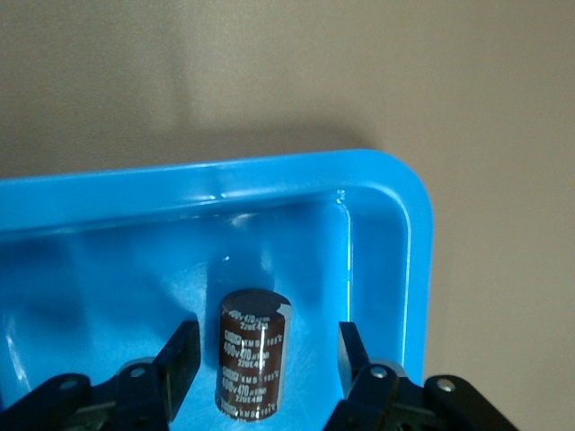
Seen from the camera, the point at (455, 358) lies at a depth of 8.6 in.
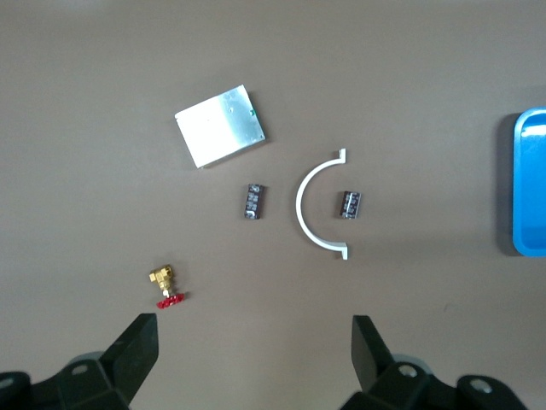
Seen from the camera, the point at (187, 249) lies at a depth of 24.9 in.
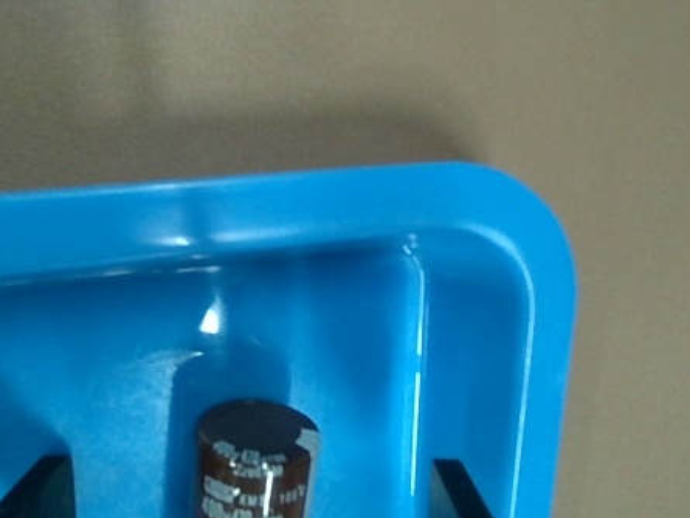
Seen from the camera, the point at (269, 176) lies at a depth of 4.3 in.
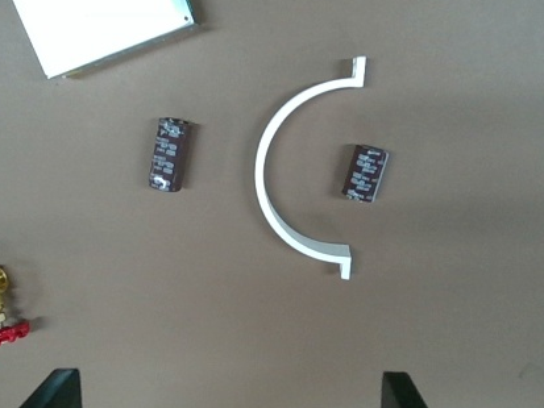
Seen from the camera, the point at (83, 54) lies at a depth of 16.1 in.
